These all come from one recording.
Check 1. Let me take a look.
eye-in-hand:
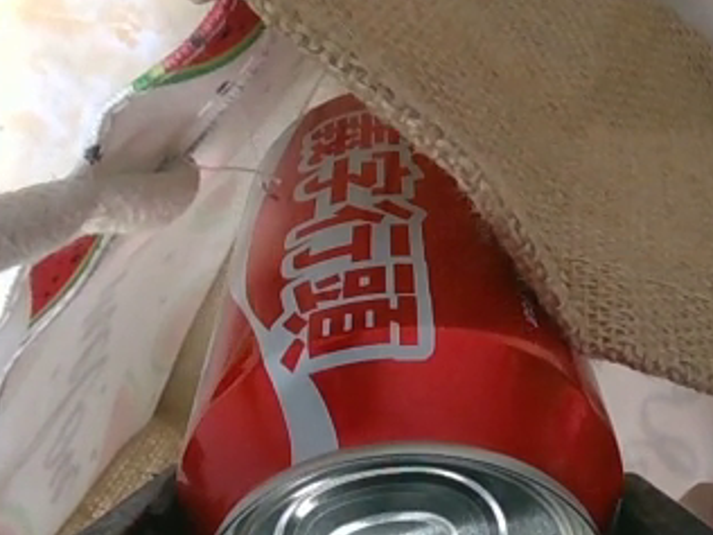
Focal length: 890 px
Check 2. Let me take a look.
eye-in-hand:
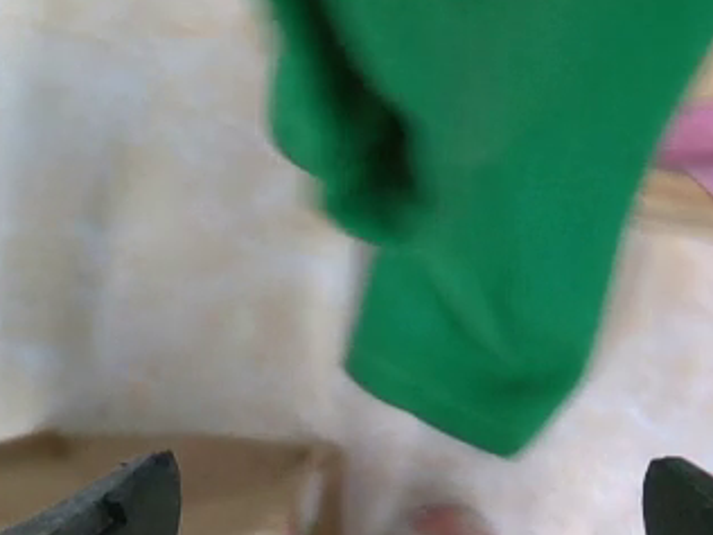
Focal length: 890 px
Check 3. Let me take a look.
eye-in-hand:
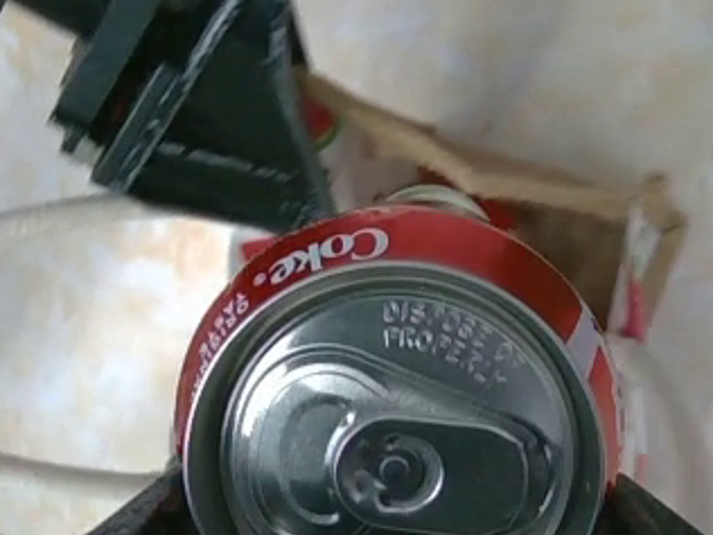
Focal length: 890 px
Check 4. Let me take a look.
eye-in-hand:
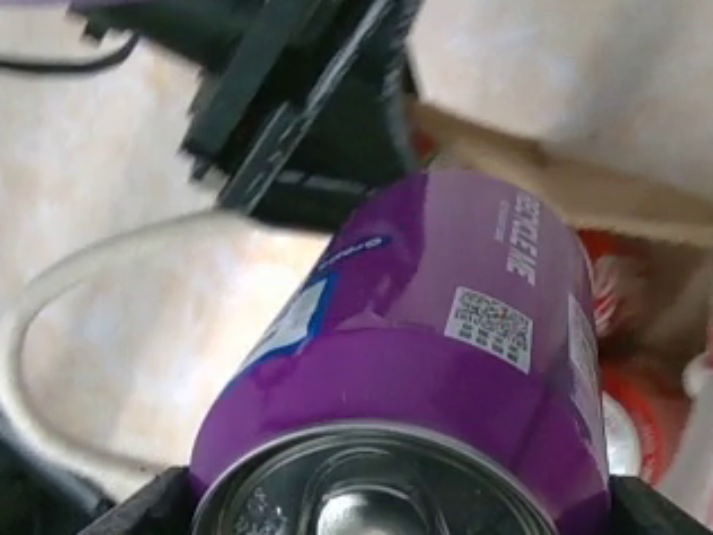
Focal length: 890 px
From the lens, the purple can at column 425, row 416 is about 11 cm away.
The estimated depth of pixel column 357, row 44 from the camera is 25 cm.
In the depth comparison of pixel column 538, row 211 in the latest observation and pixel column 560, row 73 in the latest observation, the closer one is pixel column 538, row 211 in the latest observation.
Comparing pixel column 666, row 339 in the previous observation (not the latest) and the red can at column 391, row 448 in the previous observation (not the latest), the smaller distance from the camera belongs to the red can at column 391, row 448 in the previous observation (not the latest).
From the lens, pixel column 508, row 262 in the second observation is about 36 cm away.
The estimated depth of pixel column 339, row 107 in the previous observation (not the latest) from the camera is 32 cm.
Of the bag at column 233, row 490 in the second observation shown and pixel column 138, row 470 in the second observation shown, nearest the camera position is pixel column 138, row 470 in the second observation shown.
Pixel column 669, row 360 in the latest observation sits 41 cm from the camera.
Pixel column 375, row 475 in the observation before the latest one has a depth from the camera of 11 cm.
